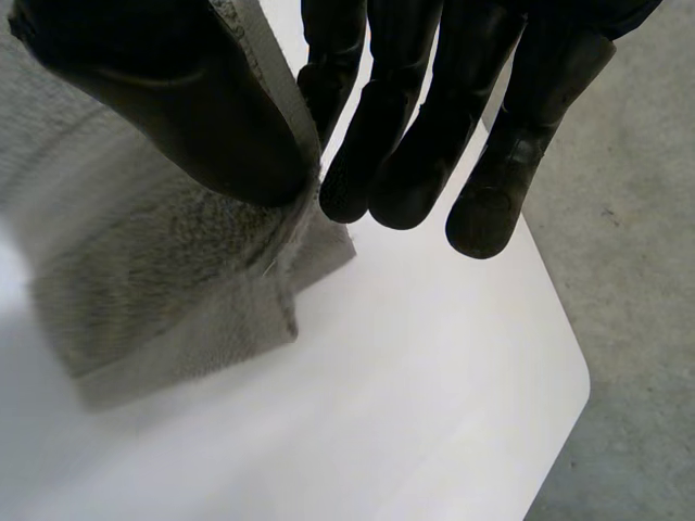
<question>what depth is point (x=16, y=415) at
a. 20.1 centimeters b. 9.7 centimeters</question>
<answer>a.</answer>
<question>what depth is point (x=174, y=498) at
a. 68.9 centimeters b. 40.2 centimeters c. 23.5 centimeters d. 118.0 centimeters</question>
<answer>c.</answer>
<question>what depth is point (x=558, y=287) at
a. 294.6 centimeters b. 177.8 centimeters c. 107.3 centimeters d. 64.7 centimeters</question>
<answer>d.</answer>
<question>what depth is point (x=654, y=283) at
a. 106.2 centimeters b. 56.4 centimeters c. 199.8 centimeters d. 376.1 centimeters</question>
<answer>b.</answer>
